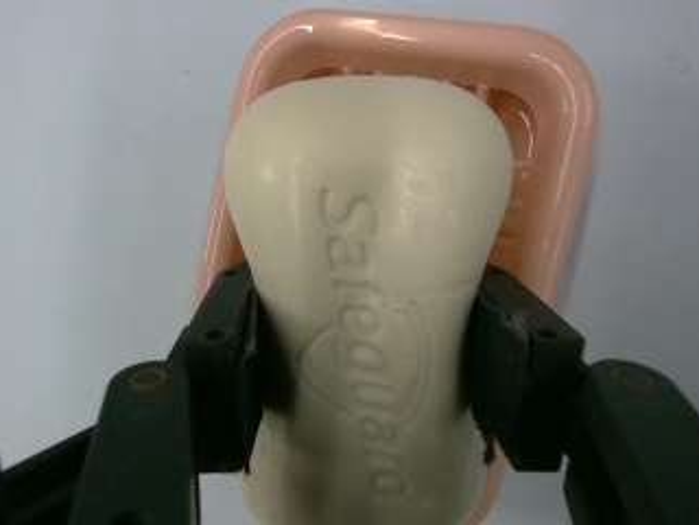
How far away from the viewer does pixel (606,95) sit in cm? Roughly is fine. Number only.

13

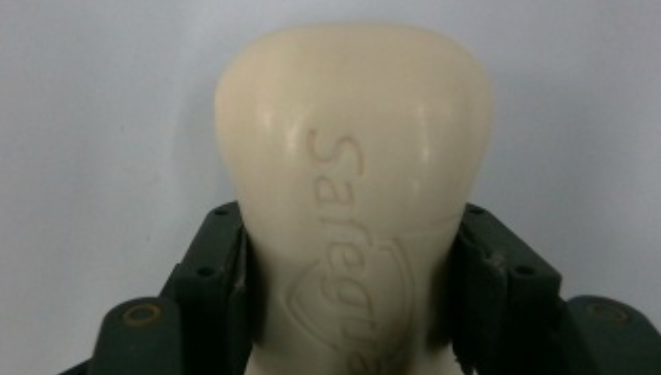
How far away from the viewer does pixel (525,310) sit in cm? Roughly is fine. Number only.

7

